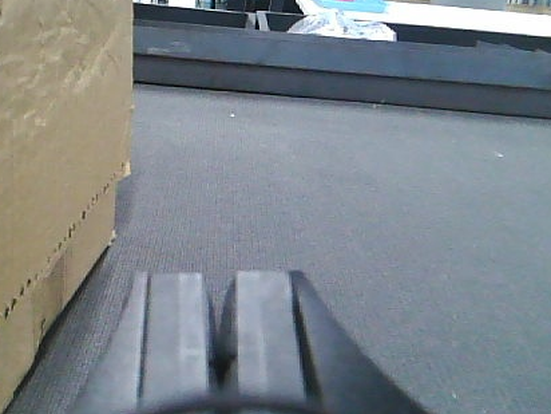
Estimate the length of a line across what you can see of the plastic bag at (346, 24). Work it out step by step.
Physical size ≈ 23.1 cm
Edges: (299, 20), (389, 28)
Apparent size = √((389 - 299)² + (28 - 20)²) = 90 px
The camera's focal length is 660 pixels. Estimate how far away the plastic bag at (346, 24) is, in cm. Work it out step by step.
Depth = focal length × physical size / apparent size = 660 × 23.1 / 90 = 169.4 cm
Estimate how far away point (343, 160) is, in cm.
68.5
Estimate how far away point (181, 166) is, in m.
0.64
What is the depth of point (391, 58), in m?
0.88
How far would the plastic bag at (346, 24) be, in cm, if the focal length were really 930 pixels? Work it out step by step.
Depth = focal length × physical size / apparent size = 930 × 23.1 / 90 = 238.7 cm
